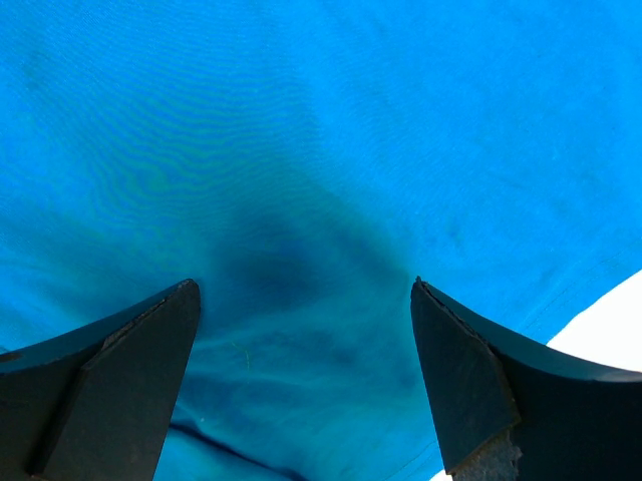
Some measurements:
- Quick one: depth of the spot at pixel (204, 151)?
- 15 cm
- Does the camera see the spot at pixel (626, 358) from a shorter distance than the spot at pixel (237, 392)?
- no
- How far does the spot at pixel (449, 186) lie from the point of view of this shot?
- 16 cm
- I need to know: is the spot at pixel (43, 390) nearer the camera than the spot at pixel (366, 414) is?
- yes
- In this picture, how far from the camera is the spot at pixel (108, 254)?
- 15 cm
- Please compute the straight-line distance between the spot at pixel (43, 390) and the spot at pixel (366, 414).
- 15 cm
